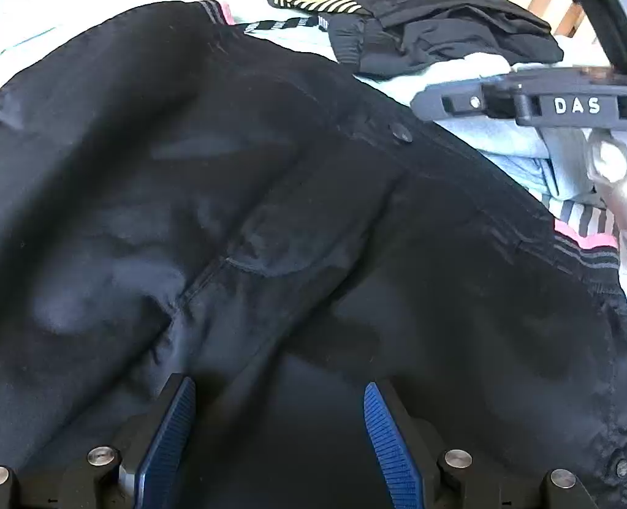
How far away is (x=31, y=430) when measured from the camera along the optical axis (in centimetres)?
9.2

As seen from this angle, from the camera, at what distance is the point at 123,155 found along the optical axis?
16.1 centimetres

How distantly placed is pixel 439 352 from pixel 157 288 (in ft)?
0.384

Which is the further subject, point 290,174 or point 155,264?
point 290,174

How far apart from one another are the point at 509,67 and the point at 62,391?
0.367 metres

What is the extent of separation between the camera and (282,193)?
0.182 meters

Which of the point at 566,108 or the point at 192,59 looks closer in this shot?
the point at 566,108

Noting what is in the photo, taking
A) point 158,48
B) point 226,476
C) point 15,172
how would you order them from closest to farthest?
point 226,476 < point 15,172 < point 158,48

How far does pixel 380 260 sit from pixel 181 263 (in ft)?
0.289

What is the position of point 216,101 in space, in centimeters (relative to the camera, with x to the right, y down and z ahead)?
(-5.6, -9.2, 20.9)

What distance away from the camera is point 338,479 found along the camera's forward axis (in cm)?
11.3

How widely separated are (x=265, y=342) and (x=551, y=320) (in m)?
0.153

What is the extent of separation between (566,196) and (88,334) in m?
0.337

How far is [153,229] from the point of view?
149 millimetres

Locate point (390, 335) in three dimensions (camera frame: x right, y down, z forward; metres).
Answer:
(0.032, 0.033, 0.149)

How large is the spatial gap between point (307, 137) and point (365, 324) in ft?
0.379

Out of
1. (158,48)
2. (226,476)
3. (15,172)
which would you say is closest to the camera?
(226,476)

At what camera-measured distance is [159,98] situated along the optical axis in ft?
0.610

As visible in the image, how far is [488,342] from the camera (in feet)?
0.521

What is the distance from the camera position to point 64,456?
0.305 feet

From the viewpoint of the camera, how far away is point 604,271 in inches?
8.29

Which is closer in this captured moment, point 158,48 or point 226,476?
point 226,476

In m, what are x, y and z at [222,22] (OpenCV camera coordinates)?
(-0.066, -0.183, 0.251)
